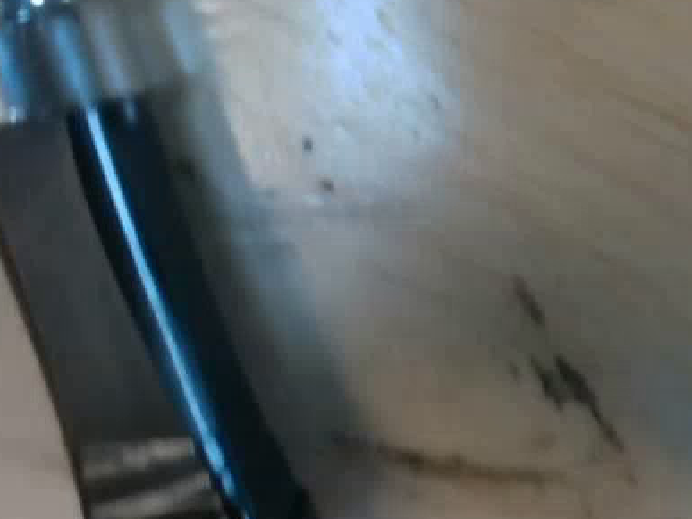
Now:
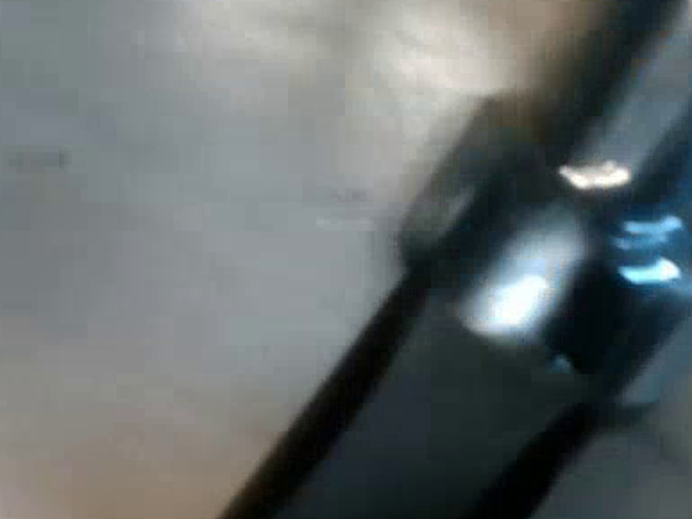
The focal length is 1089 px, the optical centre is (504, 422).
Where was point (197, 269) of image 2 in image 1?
out of view
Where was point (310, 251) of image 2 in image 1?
out of view
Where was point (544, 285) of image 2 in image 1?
out of view
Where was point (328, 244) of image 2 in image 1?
out of view
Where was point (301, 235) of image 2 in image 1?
out of view
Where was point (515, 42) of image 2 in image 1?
out of view
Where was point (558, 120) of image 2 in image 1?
out of view
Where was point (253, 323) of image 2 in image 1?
out of view
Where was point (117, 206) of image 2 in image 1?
out of view
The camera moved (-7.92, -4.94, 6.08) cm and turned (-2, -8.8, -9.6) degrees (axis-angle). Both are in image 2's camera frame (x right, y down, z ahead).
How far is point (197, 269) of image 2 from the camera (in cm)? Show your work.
In image 1: out of view, so can't triangulate
Depth ~ 11.3 cm
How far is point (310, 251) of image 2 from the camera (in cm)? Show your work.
In image 1: out of view, so can't triangulate
Depth ~ 10.9 cm
